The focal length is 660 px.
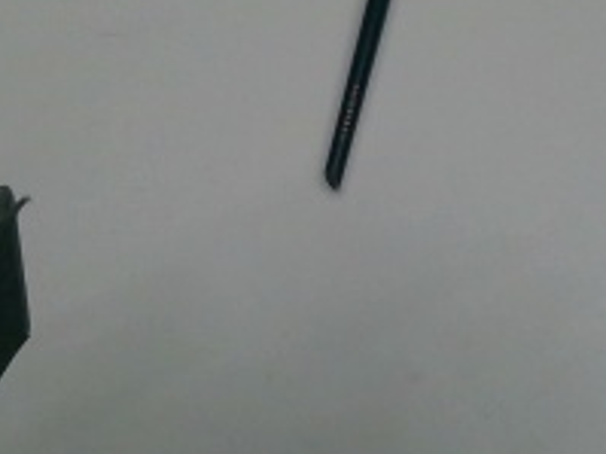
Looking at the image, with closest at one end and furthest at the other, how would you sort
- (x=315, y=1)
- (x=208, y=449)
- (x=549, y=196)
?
(x=208, y=449) < (x=549, y=196) < (x=315, y=1)

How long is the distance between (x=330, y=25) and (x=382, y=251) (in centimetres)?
9.6

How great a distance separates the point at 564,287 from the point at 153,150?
0.116m

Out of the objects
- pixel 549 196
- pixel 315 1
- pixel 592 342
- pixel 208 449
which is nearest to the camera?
pixel 208 449

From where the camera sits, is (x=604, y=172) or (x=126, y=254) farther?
(x=604, y=172)

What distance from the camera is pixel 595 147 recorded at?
0.653 feet

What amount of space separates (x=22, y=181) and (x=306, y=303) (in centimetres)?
8.6

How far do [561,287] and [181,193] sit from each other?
0.101m

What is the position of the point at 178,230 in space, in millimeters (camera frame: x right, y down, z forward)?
(-33, 1, 172)

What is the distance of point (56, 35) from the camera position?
21.9 centimetres

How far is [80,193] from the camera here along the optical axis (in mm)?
178

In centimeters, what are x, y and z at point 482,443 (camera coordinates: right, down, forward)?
(3.7, 4.5, 14.4)

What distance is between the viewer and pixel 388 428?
144 millimetres

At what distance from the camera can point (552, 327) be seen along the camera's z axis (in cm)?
16.2

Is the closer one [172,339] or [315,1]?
[172,339]

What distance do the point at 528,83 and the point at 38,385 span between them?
169mm

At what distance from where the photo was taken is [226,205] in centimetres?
17.8

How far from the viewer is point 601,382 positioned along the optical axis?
0.154m

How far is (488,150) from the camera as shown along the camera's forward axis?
19.6cm

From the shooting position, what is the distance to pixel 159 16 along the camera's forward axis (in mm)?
227

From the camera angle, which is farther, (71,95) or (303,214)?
(71,95)

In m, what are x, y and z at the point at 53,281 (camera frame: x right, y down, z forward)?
(-0.061, 0.013, 0.160)

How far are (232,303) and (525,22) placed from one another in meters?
0.152
